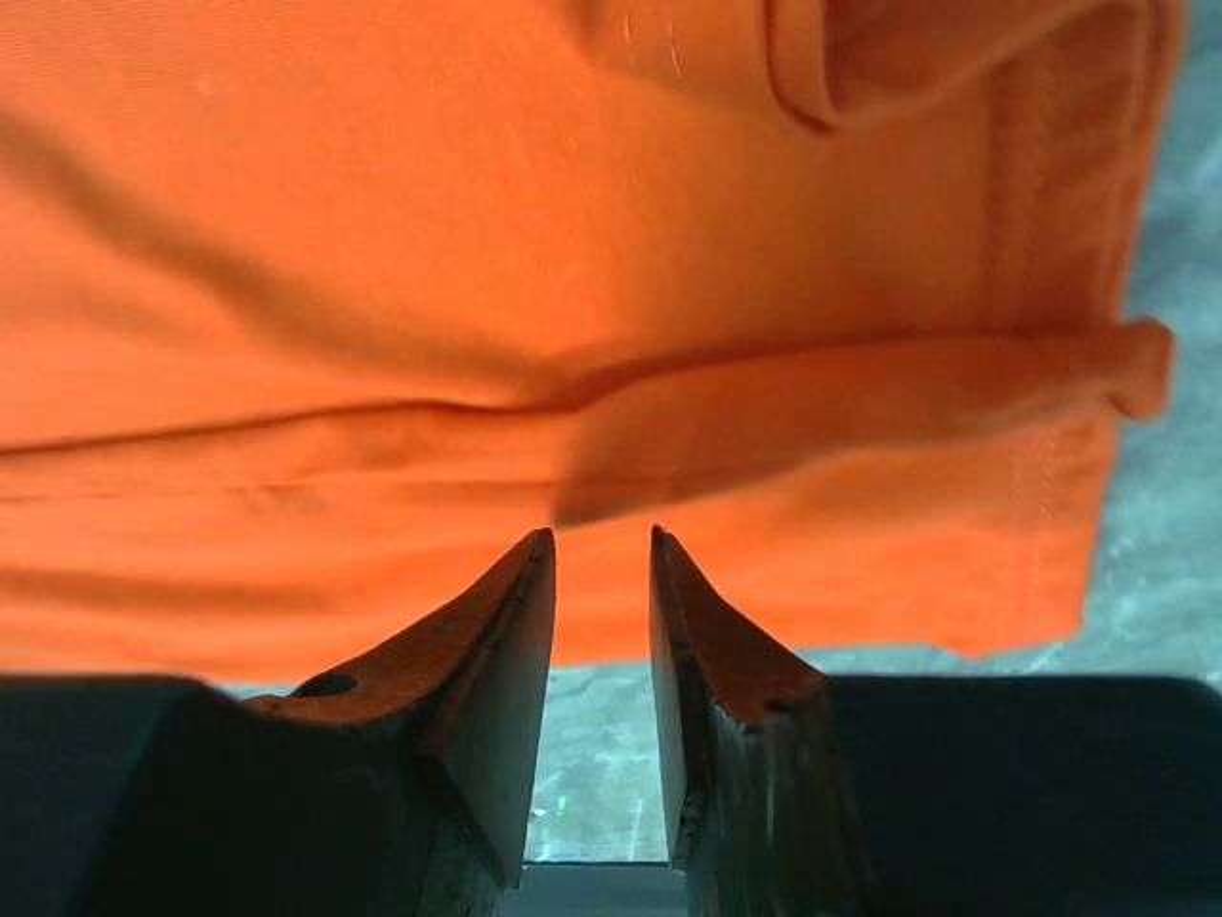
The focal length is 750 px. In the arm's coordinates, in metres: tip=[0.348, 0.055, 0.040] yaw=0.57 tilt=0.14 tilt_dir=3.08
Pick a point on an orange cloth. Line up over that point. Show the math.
Orange cloth: at (384, 287)
Going straight down, the gripper lands at: (611, 486)
Gap right in the picture ≈ -0.043 m
Gap up in the picture ≈ 0.041 m
Picture right, in the arm's axes = (cos(yaw), sin(yaw)) = (cos(0.57), sin(0.57)) = (0.842, 0.540)
Picture up, in the arm's axes = (-sin(yaw), cos(yaw)) = (-0.540, 0.842)
Move = gap right · picture right + gap up · picture up = -0.043 · (0.842, 0.540) + 0.041 · (-0.540, 0.842) = (-0.058, 0.011) m
New position = tip + move = (0.348, 0.055) + (-0.058, 0.011) = (0.290, 0.066) m
Distance to move = √((-0.058)² + 0.011²) = 0.059 m
Lined up before the move (within 0.02 m)? 0.059 ≥ 0.02, so no
